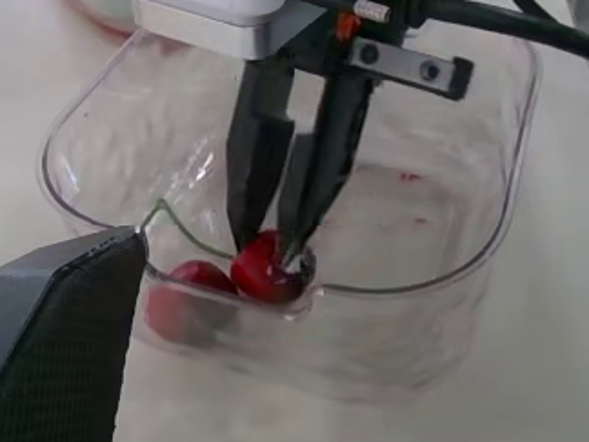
- Report the depth value at the spot at (482,350). Report lengths in cm.
- 25.2 centimetres
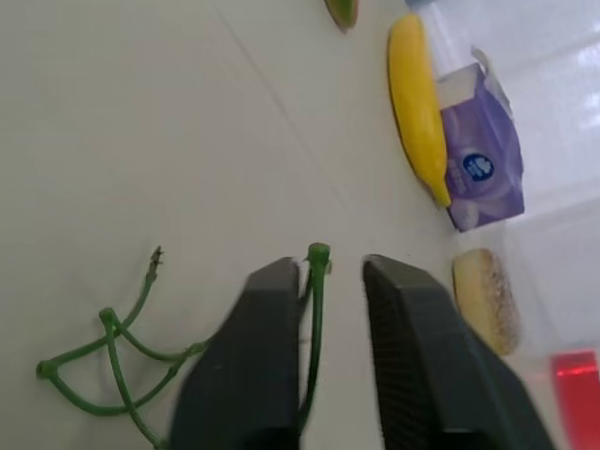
- Report the depth value at the spot at (365,61). Report lengths in cm.
- 37.9 centimetres
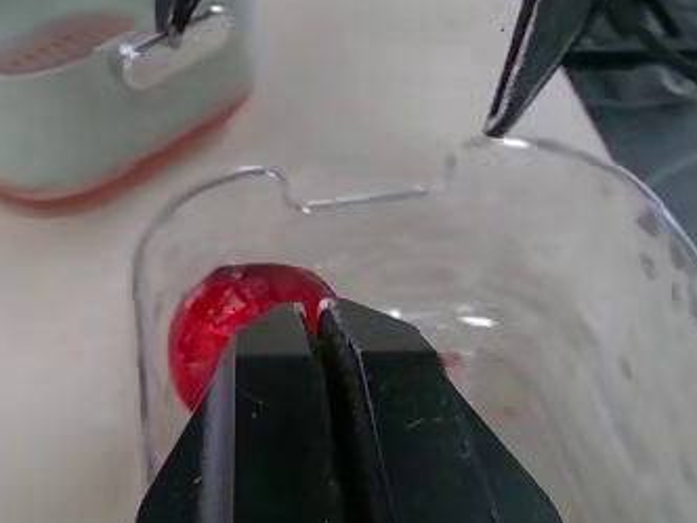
- Report the depth value at the spot at (257,328). Report lengths in cm.
- 8.0 centimetres
